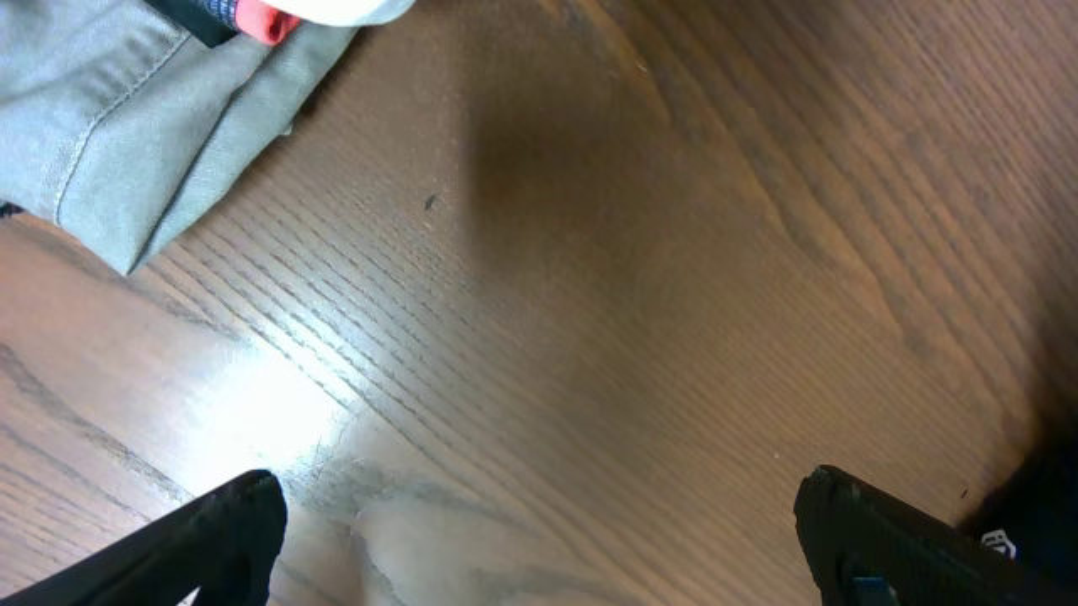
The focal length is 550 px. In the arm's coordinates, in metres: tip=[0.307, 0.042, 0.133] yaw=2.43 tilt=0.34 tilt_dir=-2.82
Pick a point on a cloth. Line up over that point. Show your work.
Cloth: pixel (144, 111)
Spot straight below the gripper: (481, 327)
Error right in the picture: about -0.102 m
Error up in the picture: about 0.078 m
Picture right, in the arm's axes = (cos(yaw), sin(yaw)) = (cos(2.43), sin(2.43)) = (-0.757, 0.653)
Picture up, in the arm's axes = (-sin(yaw), cos(yaw)) = (-0.653, -0.757)
Move = error right * picture right + error up * picture up = -0.102 * (-0.757, 0.653) + 0.078 * (-0.653, -0.757) = (0.026, -0.126) m
Target = tip + move = (0.307, 0.042) + (0.026, -0.126) = (0.333, -0.084) m
Length of the move = sqrt(0.026^2 + (-0.126)^2) = 0.129 m
Lined up before the move (within 0.02 m)? 0.129 >= 0.02, so no
